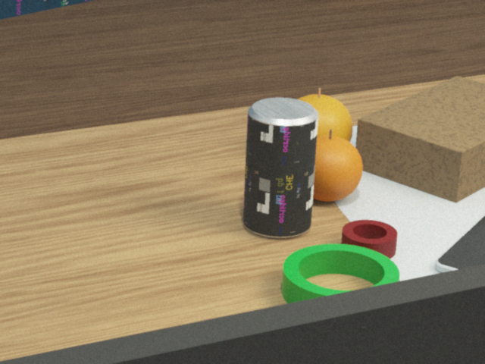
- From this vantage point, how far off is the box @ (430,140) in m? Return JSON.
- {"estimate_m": 1.45}
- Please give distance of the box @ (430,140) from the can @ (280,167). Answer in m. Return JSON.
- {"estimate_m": 0.20}
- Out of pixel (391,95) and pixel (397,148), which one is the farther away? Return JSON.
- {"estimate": "pixel (391,95)"}
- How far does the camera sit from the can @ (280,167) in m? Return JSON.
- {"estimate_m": 1.32}
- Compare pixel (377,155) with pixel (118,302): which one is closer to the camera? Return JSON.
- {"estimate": "pixel (118,302)"}
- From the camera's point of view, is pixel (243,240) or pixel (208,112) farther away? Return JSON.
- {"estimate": "pixel (208,112)"}
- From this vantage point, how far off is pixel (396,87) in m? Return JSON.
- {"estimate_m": 1.76}
